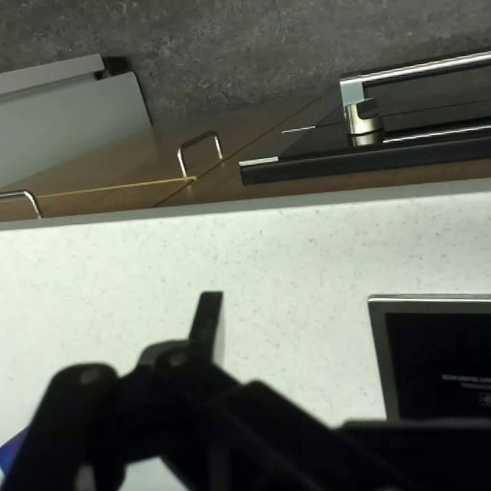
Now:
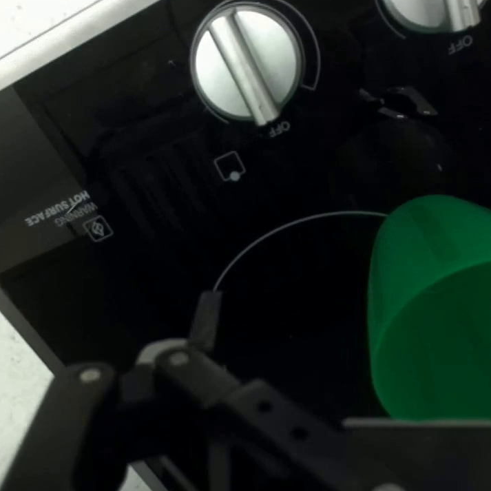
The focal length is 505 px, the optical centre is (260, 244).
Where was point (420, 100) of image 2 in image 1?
out of view
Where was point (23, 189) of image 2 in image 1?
[454, 361]
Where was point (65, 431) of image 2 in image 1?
on the gripper
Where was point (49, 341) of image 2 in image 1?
hidden
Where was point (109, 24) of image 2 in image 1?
out of view
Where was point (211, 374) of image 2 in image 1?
on the gripper
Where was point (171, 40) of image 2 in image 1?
out of view
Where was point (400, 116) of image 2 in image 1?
out of view
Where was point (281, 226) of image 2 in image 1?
out of view
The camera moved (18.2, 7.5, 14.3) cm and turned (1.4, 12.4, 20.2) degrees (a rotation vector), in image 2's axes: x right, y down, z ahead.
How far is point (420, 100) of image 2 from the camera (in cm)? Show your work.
Match in image 1: out of view, so can't triangulate
Depth by eye ≈ 19.8 cm
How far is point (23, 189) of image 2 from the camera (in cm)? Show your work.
Match in image 1: (454, 361)
Lens distortion: small
With the camera's turn undone = (454, 361) rotated by (-1.4, -12.4, -20.2) degrees = (367, 314)
Shift in x = 367 − 23 = 344 px
Pixels from centre = 367 − 260 = 107 px
Depth = (focal length × move right − pixels from centre × move ahead) ÷ shift = (505 × 18.2 − 107 × 14.3) ÷ 344 = (9191 − 1530.1) ÷ 344 = 7660.9 ÷ 344 = 22.3 cm
